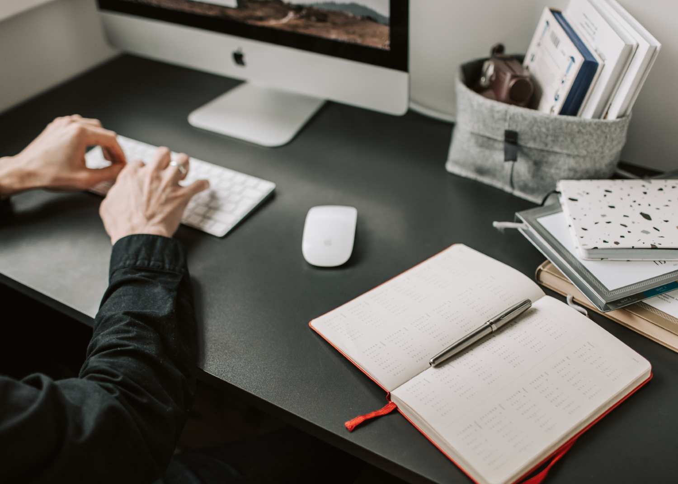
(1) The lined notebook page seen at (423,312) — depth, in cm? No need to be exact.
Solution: 97 centimetres
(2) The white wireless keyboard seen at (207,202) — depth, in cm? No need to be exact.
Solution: 117 centimetres
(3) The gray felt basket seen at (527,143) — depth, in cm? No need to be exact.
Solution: 110 centimetres
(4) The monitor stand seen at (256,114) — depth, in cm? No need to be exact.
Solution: 136 centimetres
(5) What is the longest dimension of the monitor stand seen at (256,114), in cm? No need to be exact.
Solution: 21 centimetres
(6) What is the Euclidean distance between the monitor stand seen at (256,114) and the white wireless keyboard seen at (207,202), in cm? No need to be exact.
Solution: 25 centimetres
